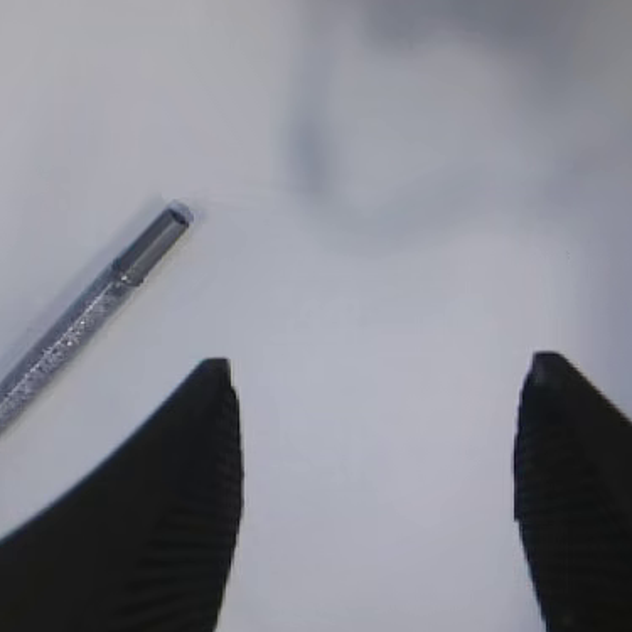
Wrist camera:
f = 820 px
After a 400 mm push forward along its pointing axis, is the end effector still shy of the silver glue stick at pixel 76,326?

No

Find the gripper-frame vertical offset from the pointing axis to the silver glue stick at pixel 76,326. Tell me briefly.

The gripper should go 110 mm down.

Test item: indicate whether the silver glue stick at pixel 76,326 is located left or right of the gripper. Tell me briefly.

Pretty sure it's left.

